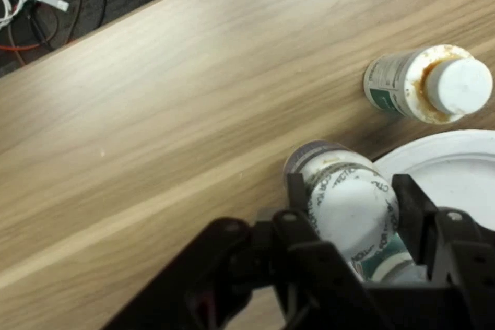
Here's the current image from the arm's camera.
Looking at the picture, what's the actual width of the white bottle at [427, 82]? Measure in millimetres.
Answer: 40 mm
What's the depth of the white bottle at [427, 82] in this frame? Measure in millimetres.
Answer: 189 mm
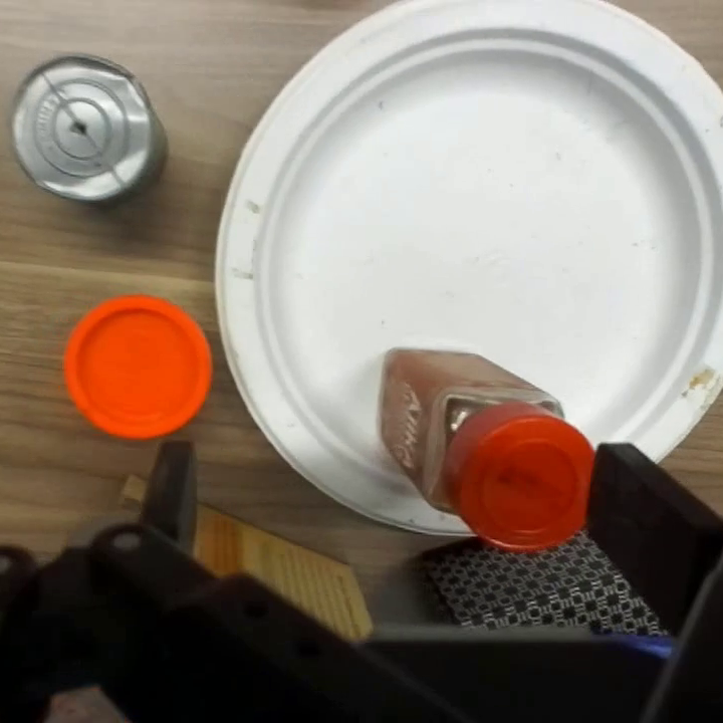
Looking at the picture, what's the actual width of the can at [89, 144]? Measure in millimetres.
Answer: 45 mm
What's the depth of the can at [89, 144] in this frame? Measure in millimetres.
Answer: 231 mm
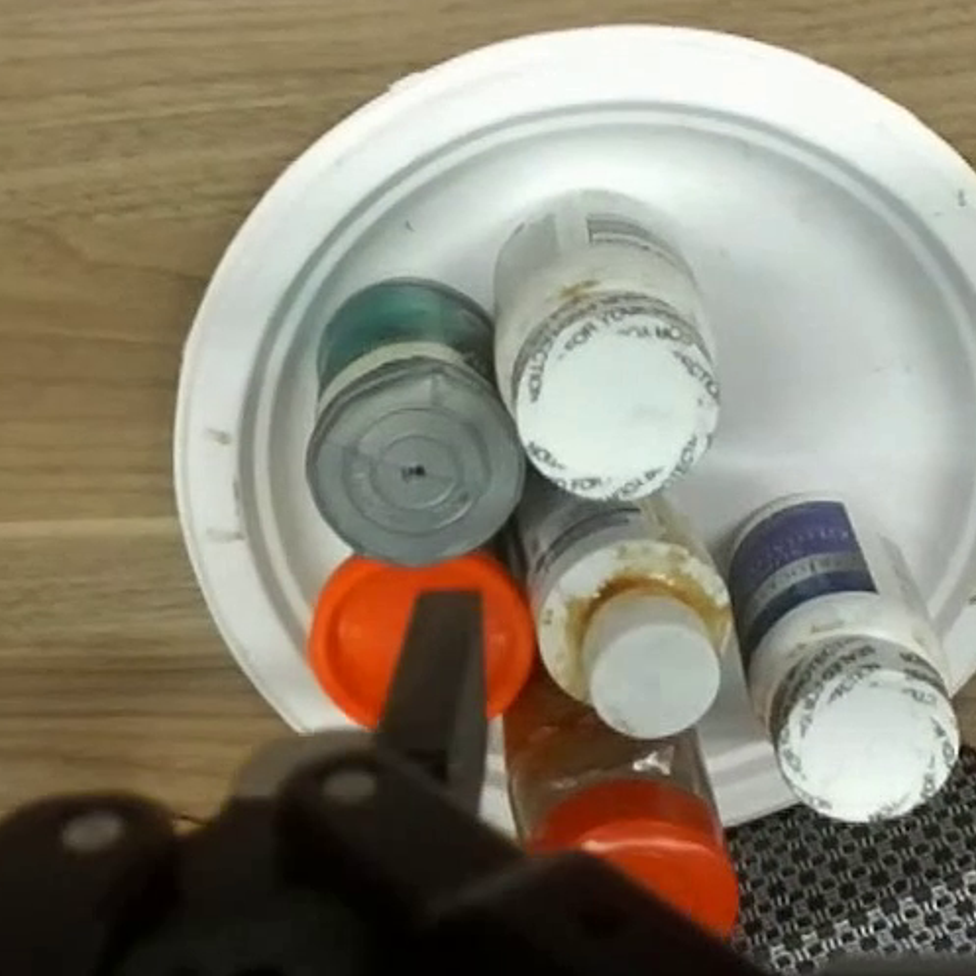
Looking at the picture, what's the actual width of the white-capped bottle at [837, 633]? Measure in millimetres.
Answer: 43 mm
What's the depth of the white-capped bottle at [837, 633] in this frame? Measure in millimetres.
Answer: 318 mm
